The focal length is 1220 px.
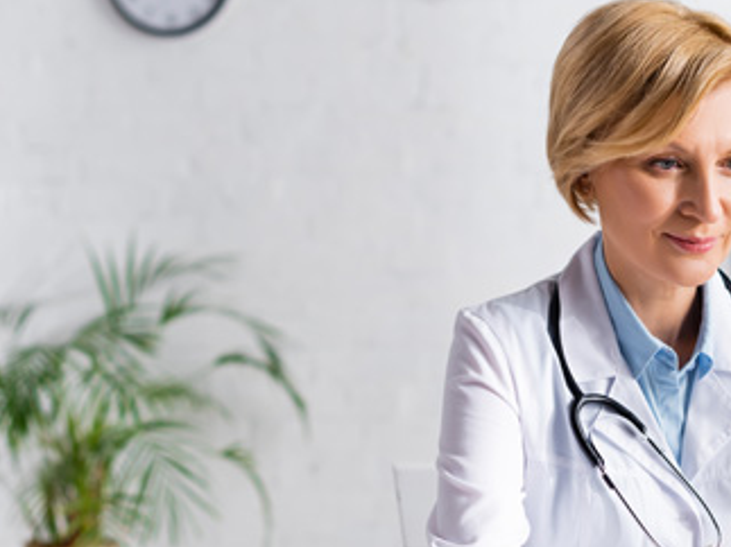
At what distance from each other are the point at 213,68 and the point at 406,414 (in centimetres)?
84

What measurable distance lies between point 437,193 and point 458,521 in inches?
64.2

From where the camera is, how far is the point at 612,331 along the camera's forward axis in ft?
3.54

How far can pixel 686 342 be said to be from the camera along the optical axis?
110 centimetres

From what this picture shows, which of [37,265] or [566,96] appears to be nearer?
[566,96]

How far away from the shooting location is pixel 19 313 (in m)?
2.62

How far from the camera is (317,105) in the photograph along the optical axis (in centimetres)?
258

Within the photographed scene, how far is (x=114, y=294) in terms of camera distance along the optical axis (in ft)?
8.36

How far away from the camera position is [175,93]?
2.60m

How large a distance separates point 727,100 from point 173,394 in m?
1.68

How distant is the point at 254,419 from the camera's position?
2607 mm

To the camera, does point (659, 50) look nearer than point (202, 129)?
Yes

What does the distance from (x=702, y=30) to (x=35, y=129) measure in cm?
192

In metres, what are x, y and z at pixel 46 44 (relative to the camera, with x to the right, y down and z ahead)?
(-0.67, -0.48, 2.62)

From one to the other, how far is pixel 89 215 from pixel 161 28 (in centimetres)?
42

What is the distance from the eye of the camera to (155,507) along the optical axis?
2595mm

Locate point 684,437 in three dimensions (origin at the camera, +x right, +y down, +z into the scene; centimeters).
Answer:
(28, 14, 105)

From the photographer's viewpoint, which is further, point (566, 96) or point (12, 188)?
point (12, 188)

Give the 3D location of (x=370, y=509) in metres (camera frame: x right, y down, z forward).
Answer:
(0.01, 0.51, 2.62)

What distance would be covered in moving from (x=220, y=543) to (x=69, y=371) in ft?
1.60

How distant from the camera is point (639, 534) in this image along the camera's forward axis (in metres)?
1.01
